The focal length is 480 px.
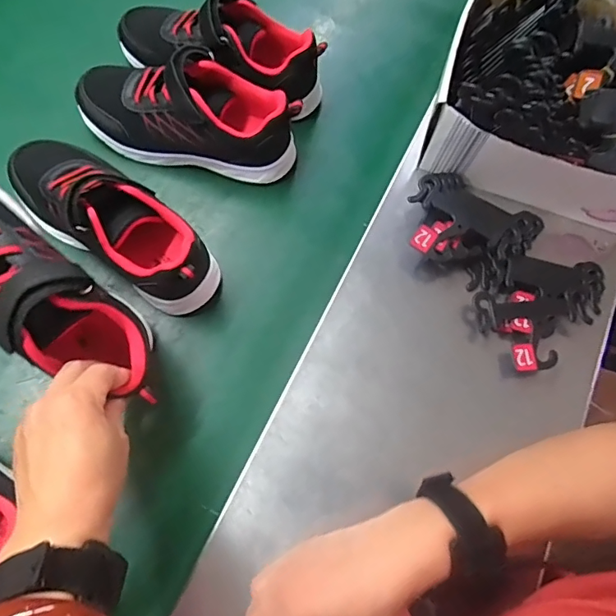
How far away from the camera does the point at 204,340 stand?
44.1 cm

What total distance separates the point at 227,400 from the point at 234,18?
37.3cm

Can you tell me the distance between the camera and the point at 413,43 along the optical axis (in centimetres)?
58.7

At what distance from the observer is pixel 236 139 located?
1.477 ft

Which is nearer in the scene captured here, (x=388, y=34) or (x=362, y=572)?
(x=362, y=572)

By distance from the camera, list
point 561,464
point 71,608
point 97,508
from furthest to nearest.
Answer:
1. point 561,464
2. point 97,508
3. point 71,608

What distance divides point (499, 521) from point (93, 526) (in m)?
0.237

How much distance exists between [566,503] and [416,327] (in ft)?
0.602

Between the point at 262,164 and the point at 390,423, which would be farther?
the point at 262,164

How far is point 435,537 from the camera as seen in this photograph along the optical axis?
285 millimetres

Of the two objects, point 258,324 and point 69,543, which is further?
point 258,324

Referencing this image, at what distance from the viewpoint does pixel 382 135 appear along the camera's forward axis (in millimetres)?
528

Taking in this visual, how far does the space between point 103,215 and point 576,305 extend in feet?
1.363

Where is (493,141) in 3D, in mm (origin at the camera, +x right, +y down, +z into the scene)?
(157, -141, 402)

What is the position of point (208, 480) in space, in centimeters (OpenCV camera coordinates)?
(-8.4, 14.6, 40.0)

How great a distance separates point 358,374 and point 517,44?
286mm

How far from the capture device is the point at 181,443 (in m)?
0.410

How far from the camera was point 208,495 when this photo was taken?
1.298 ft

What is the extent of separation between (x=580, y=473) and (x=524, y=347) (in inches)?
5.47

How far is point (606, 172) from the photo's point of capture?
38.9 centimetres

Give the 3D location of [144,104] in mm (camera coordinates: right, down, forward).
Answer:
(-155, -192, 450)

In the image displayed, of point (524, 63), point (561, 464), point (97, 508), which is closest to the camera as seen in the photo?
point (97, 508)

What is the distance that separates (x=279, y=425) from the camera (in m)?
0.391
